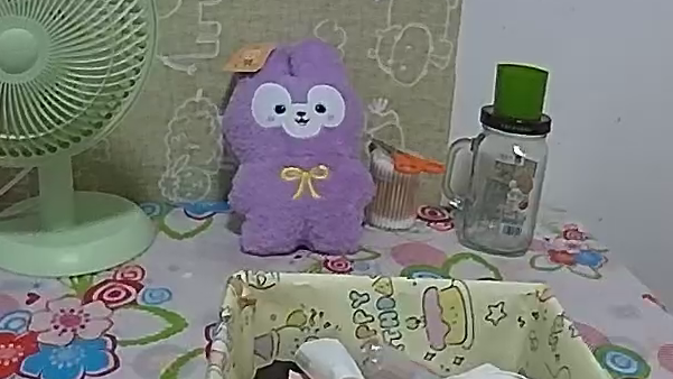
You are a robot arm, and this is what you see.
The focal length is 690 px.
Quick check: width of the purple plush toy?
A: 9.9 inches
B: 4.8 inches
B
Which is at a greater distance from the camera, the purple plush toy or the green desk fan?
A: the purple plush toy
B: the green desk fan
A
